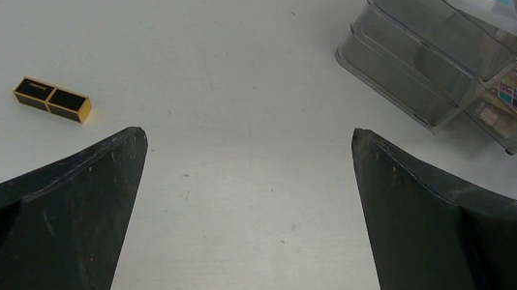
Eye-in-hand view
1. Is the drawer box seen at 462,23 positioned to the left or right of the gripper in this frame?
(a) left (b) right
b
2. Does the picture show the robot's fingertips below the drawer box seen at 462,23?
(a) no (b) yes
b
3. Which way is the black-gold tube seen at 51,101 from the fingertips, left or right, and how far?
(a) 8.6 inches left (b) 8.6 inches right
a
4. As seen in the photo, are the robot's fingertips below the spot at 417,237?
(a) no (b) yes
a
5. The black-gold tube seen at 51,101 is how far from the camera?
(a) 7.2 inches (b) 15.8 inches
b
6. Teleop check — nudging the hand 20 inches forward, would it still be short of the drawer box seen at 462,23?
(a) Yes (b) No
b
